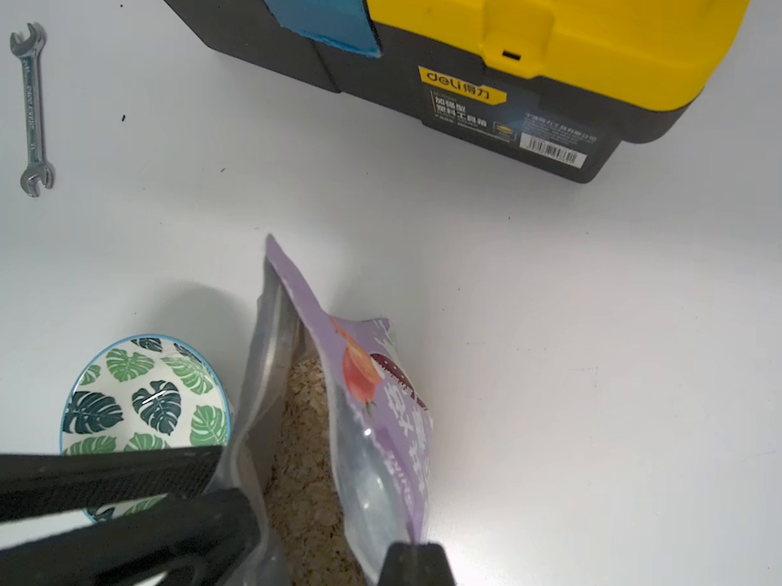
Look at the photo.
Do you see a leafy bowl anywhere? Reply YES or NO.
Answer: YES
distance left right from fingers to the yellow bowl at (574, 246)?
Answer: I don't see the yellow bowl anywhere in the frame.
